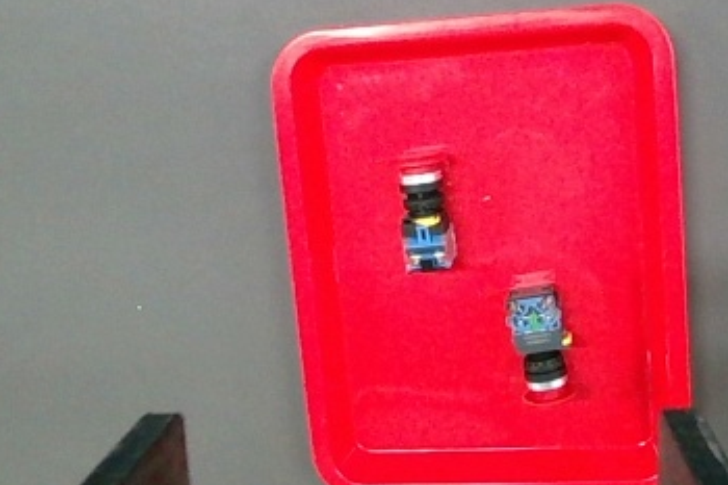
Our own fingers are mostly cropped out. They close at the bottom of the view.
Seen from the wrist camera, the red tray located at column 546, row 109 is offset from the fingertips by 6cm to the right.
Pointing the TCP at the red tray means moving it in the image up.
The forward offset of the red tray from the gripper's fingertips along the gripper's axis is 39cm.
